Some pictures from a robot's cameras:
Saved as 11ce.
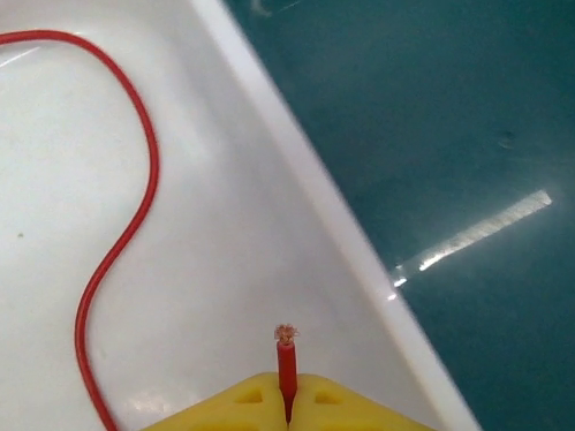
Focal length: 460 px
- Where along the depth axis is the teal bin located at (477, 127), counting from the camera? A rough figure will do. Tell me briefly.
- The teal bin located at (477, 127) sits about 16 centimetres away.
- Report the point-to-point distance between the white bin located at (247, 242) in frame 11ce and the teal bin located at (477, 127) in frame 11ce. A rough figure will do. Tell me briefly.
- The distance is about 9 centimetres.
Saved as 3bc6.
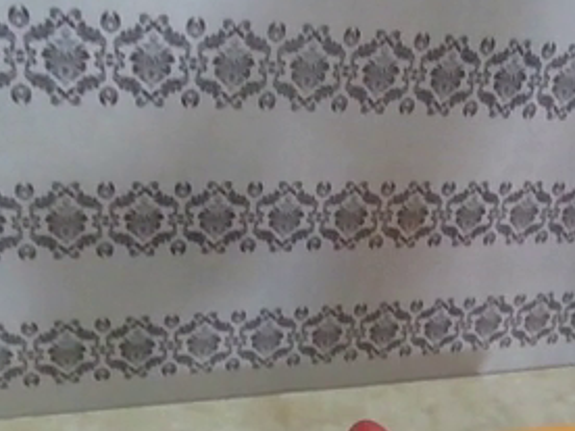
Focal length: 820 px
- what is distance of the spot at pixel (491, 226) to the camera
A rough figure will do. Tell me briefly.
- Approximately 77 centimetres.
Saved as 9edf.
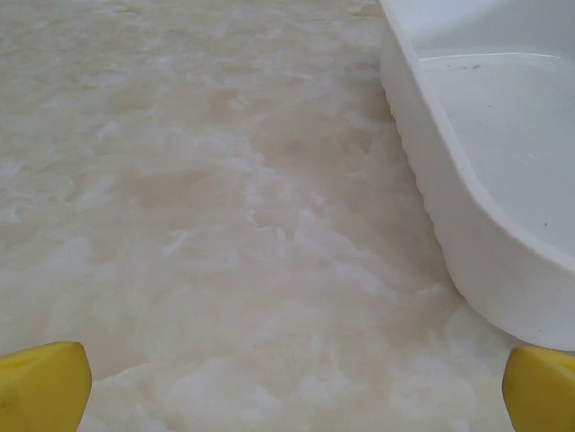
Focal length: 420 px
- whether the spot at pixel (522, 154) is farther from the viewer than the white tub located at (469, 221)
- yes
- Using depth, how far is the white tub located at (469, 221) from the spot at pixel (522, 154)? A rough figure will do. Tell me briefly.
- Best guess: 12 centimetres.
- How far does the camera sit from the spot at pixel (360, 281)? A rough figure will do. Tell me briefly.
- That's 18 centimetres.
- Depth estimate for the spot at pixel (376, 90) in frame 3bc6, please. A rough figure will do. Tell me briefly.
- I'd say 67 centimetres.
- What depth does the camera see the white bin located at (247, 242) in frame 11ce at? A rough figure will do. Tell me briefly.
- It's about 15 centimetres away.
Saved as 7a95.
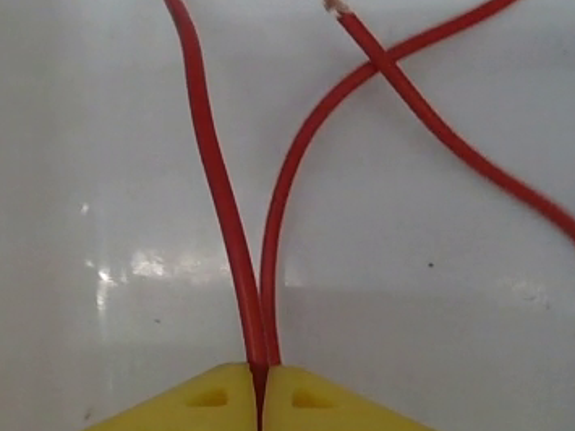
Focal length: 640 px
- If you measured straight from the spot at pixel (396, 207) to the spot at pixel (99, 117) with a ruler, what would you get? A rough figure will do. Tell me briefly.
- Roughly 7 centimetres.
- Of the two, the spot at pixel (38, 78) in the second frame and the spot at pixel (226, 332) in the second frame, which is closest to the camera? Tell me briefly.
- The spot at pixel (38, 78) in the second frame is closer.
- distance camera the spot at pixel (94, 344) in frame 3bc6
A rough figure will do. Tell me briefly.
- The camera is 72 centimetres from the spot at pixel (94, 344) in frame 3bc6.
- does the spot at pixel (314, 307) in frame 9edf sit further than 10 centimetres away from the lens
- yes
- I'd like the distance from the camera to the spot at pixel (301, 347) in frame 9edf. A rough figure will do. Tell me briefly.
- That's 16 centimetres.
